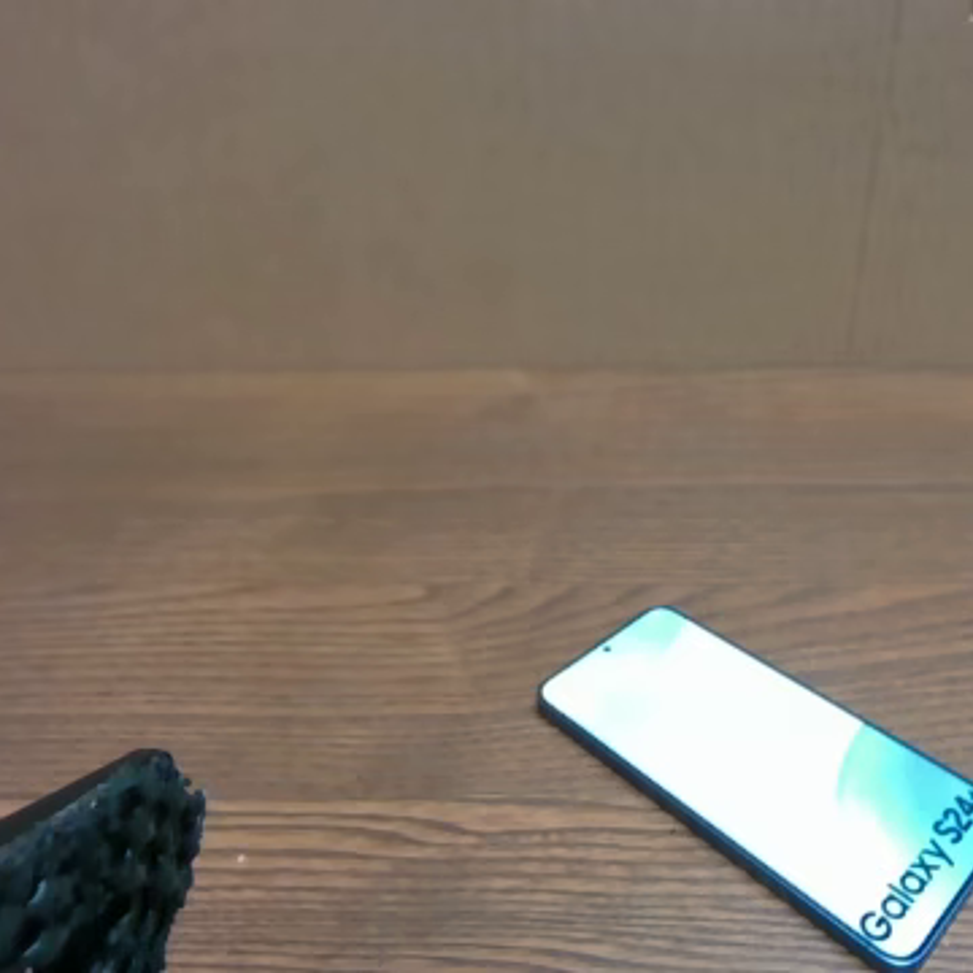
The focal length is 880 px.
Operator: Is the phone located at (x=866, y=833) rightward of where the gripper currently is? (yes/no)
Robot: Yes.
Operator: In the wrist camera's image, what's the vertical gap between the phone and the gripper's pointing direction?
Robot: 14.9 centimetres down.
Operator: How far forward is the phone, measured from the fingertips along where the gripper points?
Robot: About 13.1 centimetres.
